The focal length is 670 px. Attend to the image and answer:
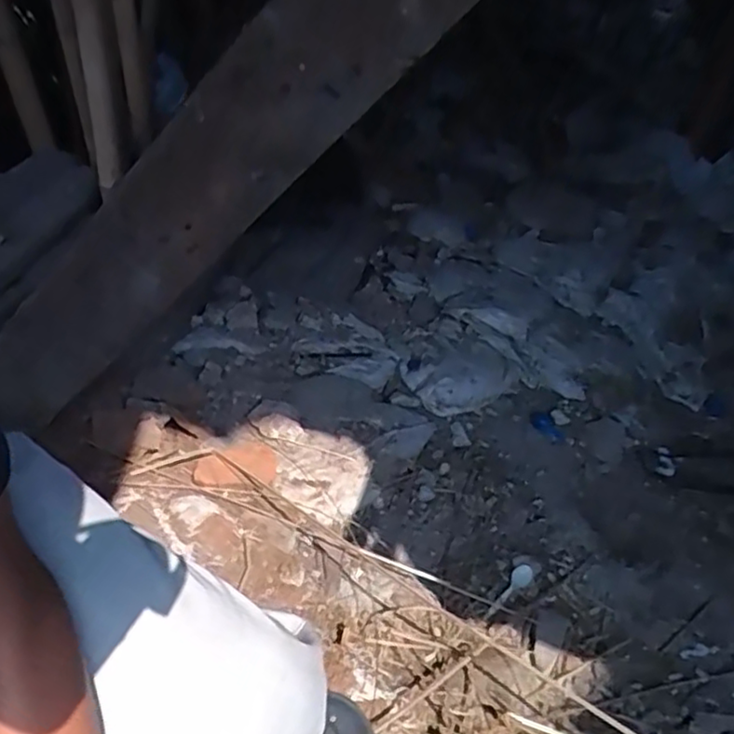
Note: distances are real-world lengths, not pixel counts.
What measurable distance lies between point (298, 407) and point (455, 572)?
506mm

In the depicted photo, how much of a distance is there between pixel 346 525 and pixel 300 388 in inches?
15.85

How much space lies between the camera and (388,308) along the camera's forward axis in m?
2.05

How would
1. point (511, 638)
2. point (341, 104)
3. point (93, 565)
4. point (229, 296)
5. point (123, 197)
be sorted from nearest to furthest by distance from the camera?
point (93, 565)
point (341, 104)
point (123, 197)
point (511, 638)
point (229, 296)

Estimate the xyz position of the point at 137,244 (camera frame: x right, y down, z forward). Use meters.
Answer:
(-0.358, -0.191, 1.041)

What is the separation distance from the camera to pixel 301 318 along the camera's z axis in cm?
184.6

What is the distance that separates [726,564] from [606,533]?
11.19 inches

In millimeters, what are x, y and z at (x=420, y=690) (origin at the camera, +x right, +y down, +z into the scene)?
(89, 539, 1109)

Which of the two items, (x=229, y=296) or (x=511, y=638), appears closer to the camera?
(x=511, y=638)

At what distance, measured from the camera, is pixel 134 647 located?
14.49 inches

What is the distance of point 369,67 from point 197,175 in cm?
28.3

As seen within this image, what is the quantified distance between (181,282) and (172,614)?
73.1 cm

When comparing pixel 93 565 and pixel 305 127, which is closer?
pixel 93 565

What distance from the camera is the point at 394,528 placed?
1.43 meters

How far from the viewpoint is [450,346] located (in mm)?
1883

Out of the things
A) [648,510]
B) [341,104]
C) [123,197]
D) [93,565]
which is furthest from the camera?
[648,510]

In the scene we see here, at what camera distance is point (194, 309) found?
5.967ft

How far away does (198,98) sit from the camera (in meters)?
0.90

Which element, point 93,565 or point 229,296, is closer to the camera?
point 93,565

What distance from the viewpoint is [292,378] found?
5.424 feet

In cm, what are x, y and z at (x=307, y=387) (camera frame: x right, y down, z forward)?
(-14.6, 4.9, 164.4)

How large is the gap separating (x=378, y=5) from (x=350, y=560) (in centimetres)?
98.5

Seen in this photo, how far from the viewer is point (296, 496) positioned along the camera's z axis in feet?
4.47
